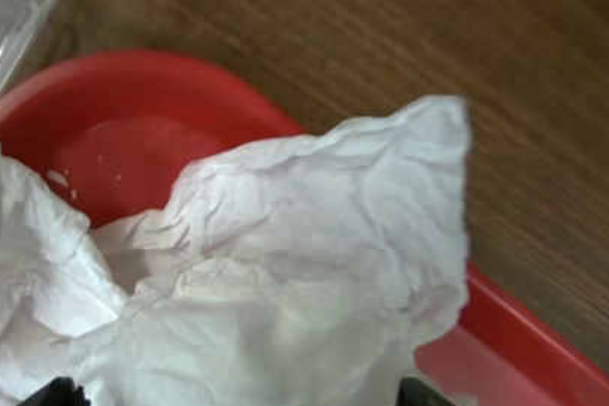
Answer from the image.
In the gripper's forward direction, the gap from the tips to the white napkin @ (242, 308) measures 0.9 in.
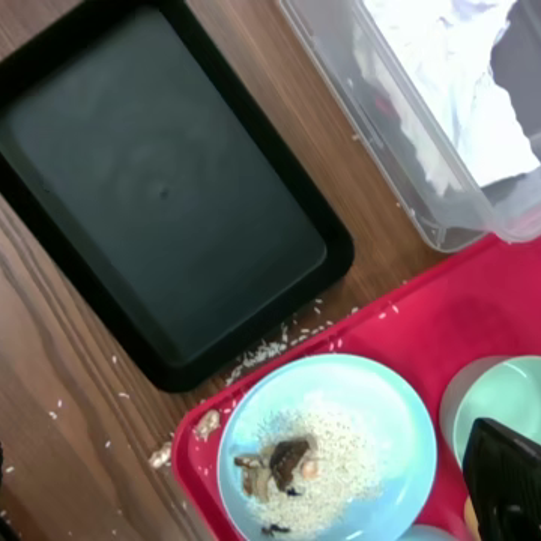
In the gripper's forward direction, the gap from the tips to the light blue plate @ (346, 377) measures 10.4 in.
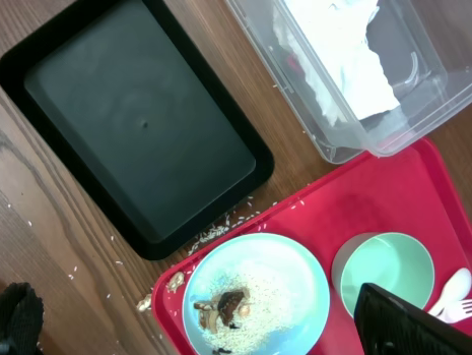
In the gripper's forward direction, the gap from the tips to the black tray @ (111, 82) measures 13.0 in.
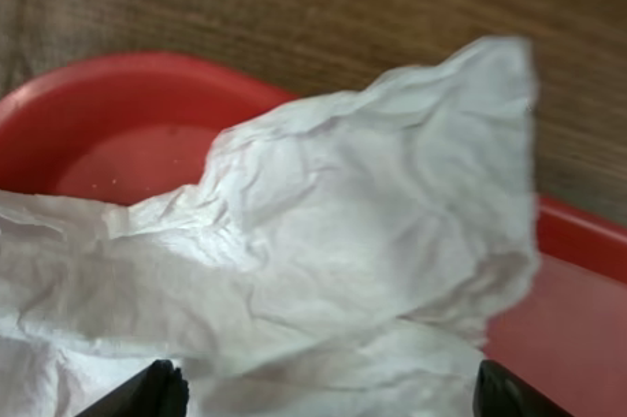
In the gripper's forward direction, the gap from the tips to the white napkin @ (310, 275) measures 1.2 in.
